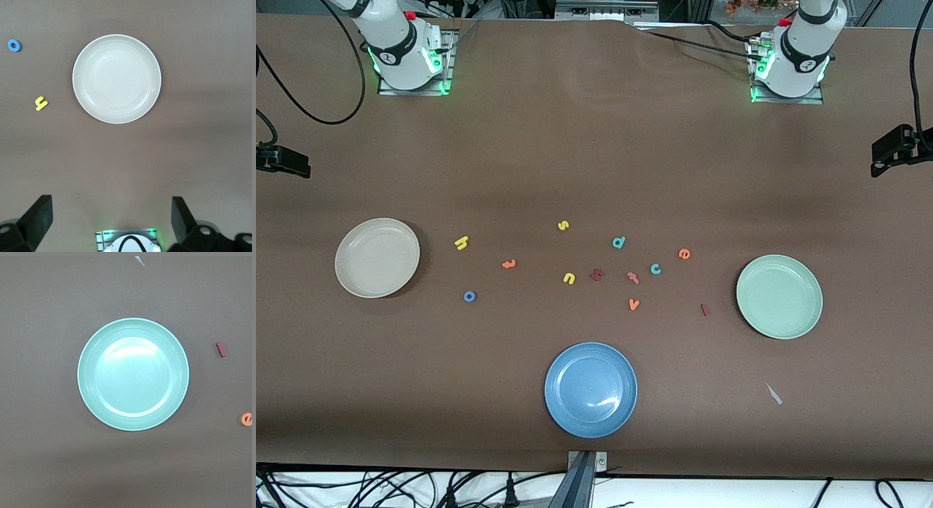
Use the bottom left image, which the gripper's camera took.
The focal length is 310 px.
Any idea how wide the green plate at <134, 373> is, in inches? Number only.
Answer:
7.8
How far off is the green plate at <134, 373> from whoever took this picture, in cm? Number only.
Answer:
56.3
